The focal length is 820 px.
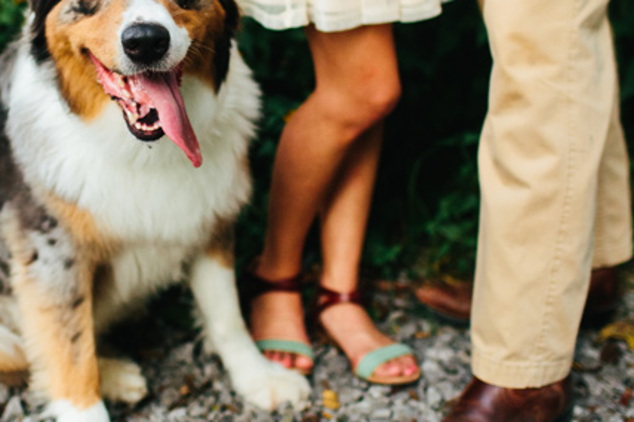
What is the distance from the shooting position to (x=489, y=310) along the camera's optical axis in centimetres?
228

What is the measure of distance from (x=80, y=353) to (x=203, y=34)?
0.99 m

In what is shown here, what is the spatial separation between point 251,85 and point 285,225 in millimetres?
499

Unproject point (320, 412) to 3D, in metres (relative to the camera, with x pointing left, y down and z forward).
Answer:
(0.00, 0.62, 2.62)

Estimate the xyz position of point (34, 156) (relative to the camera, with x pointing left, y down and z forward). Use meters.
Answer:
(0.80, -0.15, 2.23)

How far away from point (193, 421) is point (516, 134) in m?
1.31

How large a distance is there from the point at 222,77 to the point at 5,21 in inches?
42.1

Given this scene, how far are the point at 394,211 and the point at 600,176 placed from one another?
2.91ft

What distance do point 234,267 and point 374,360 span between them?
1.93 feet

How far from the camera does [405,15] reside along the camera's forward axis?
221 cm

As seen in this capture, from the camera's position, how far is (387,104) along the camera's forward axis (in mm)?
2409

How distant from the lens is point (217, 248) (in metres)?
2.59

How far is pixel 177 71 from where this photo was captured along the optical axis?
209cm

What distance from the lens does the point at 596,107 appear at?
82.5 inches

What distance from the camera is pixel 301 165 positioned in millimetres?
2572

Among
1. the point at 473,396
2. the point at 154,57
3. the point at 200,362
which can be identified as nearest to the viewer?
the point at 154,57

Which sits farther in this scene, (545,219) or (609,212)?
(609,212)

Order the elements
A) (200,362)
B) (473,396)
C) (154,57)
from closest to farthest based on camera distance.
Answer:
(154,57)
(473,396)
(200,362)

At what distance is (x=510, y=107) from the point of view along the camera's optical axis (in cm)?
210

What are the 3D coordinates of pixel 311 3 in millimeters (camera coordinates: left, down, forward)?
(14, -565, 2197)

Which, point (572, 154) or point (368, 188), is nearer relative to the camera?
point (572, 154)

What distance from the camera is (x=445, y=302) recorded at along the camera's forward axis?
301 centimetres
